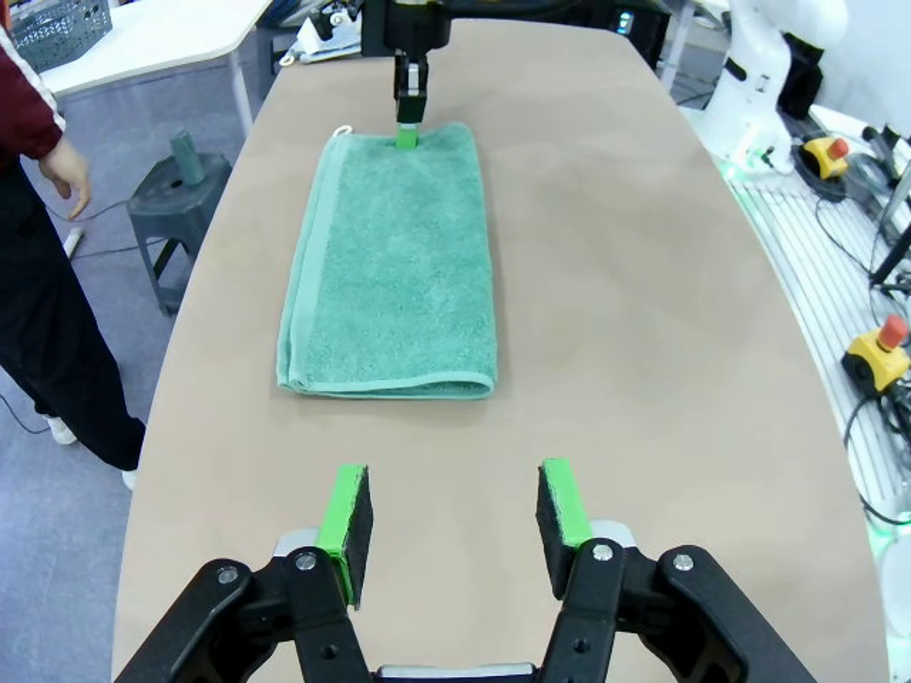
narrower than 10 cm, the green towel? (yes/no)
no
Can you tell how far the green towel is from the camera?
45.2 cm
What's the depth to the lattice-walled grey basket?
74.7 cm
